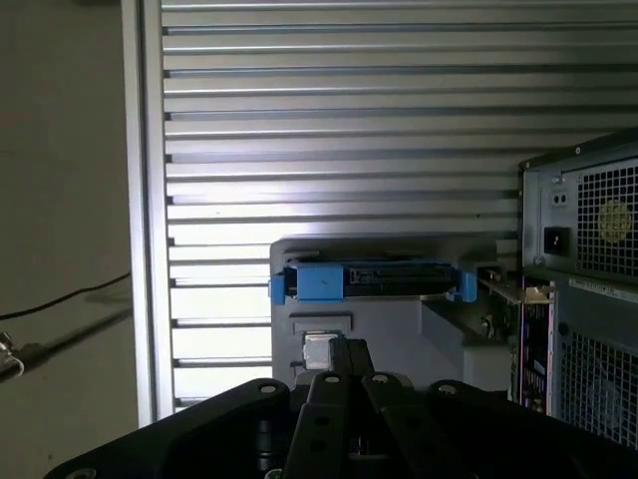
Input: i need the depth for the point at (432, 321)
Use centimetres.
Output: 34.0
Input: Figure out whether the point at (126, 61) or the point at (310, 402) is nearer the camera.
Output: point at (310, 402)
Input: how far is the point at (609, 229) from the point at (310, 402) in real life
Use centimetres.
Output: 28.0
